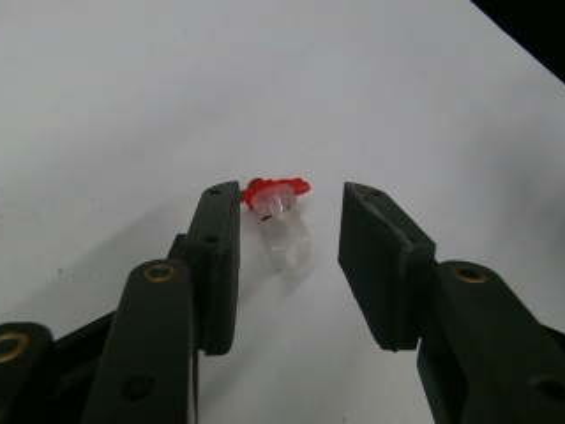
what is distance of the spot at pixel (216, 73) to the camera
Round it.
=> 0.16 m or so.
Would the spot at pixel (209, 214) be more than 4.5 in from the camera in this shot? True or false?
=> False
